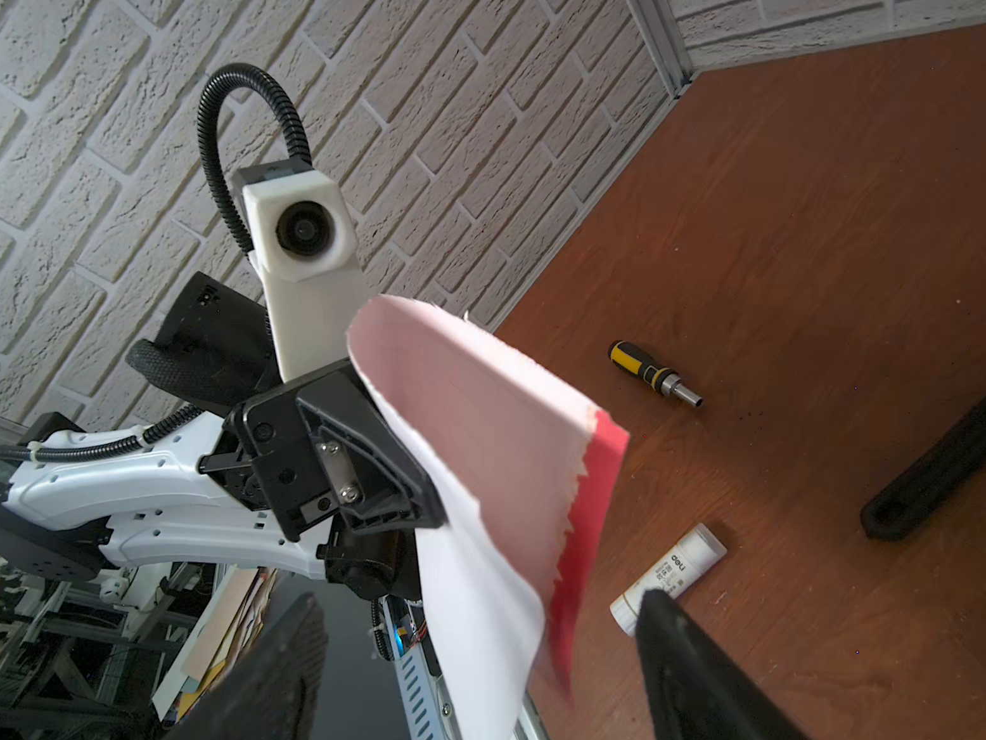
### Of the two upright gridlines in a rule-of-thirds overlay, which one, left or right, is closer to the white glue stick at (696, 550)?
right

### If someone accidentally deleted half the image and the black handle at (907, 500) survived, which half went, left or right?
left

### Judging by the camera image, is 'the gripper is not to the right of the white glue stick at (696, 550)' false or true?
true

### Which edge of the black handle at (907, 500), left or right as the camera sees it, should a person grab to hold it at the end farthest from the gripper?
right

### If the photo were read like a map with north at the top, which of the white glue stick at (696, 550) or the yellow-black screwdriver at (628, 355) would be further north?
the yellow-black screwdriver

### Assuming they are the same real size, which would fill less of this camera's frame, the black handle at (907, 500) or the yellow-black screwdriver at (628, 355)?
the yellow-black screwdriver

